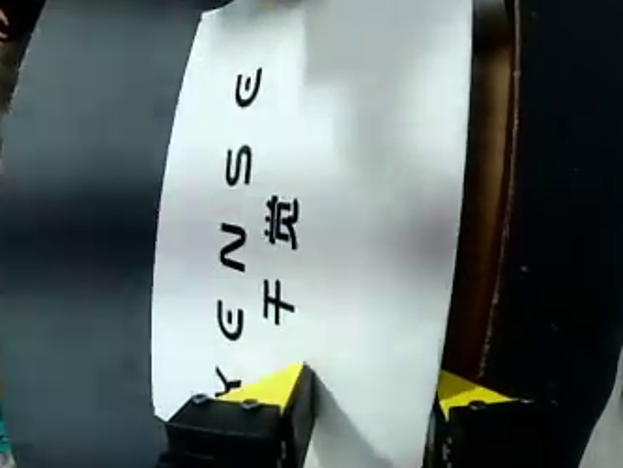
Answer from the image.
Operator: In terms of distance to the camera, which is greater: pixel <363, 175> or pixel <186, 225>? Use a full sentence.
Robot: Ranking pixel <363, 175> and pixel <186, 225> by depth, the farther comes out as pixel <186, 225>.
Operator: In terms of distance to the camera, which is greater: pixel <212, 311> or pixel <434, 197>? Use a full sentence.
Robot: Ranking pixel <212, 311> and pixel <434, 197> by depth, the farther comes out as pixel <212, 311>.
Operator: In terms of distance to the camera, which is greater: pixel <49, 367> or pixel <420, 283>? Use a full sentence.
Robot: Ranking pixel <49, 367> and pixel <420, 283> by depth, the farther comes out as pixel <49, 367>.
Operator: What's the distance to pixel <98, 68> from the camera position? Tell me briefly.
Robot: The image puts pixel <98, 68> at a depth of 286 mm.
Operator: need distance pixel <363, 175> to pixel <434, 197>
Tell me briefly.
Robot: Pixel <363, 175> and pixel <434, 197> are 20 mm apart.
